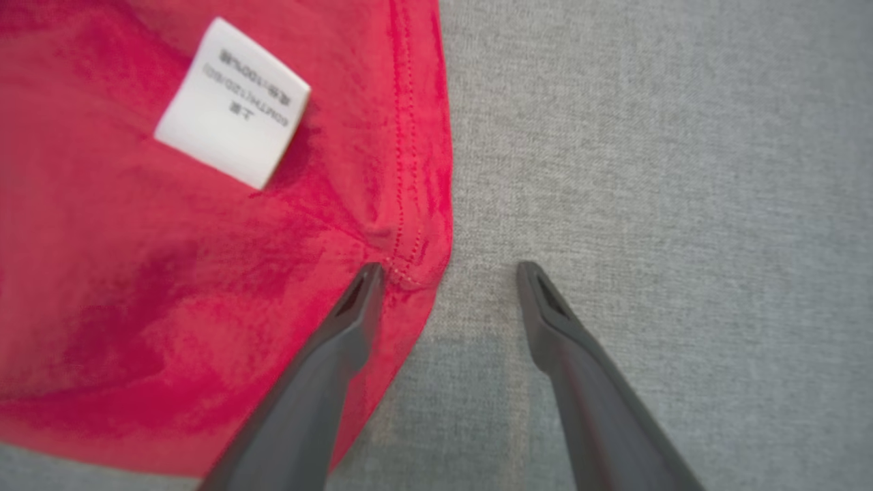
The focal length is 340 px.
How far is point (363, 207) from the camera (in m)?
0.10
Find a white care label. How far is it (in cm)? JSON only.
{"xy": [232, 116], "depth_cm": 7.7}
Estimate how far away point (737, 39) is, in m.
0.12
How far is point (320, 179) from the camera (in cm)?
9.9
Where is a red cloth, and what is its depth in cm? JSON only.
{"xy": [177, 271], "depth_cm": 8.5}
